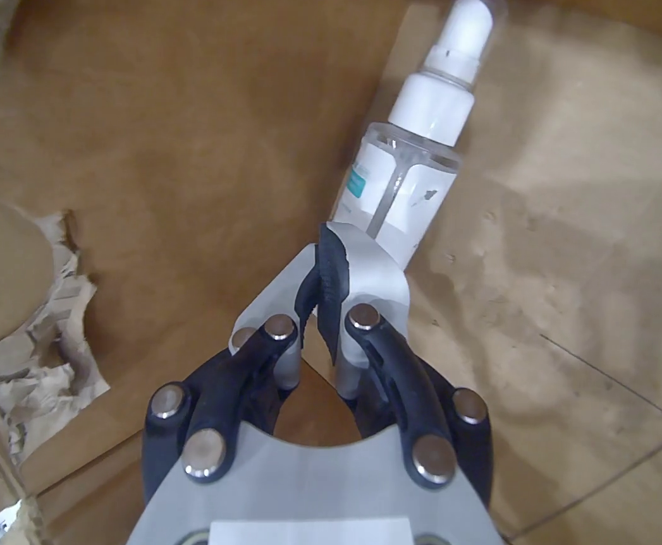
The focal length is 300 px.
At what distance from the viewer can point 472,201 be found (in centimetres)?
12.8

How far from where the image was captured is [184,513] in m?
0.054

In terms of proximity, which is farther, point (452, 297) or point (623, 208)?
point (452, 297)

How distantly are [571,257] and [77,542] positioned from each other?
228mm

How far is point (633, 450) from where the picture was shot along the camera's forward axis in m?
0.118

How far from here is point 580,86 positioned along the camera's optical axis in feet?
0.312

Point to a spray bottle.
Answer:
[420, 167]

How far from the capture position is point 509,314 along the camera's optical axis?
0.440 feet

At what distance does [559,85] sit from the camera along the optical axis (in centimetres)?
9.8

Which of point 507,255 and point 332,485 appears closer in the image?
point 332,485

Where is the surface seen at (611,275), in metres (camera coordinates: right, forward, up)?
(0.103, 0.108, -0.002)

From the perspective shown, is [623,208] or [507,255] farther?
[507,255]

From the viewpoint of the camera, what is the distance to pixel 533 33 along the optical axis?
10.0cm

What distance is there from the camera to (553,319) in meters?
0.125

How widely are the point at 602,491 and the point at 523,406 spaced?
48 millimetres

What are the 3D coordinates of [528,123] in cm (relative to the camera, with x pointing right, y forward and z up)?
(7.3, 10.8, 5.5)

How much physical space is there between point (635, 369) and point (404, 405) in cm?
10.9

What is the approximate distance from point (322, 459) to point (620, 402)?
13.1cm
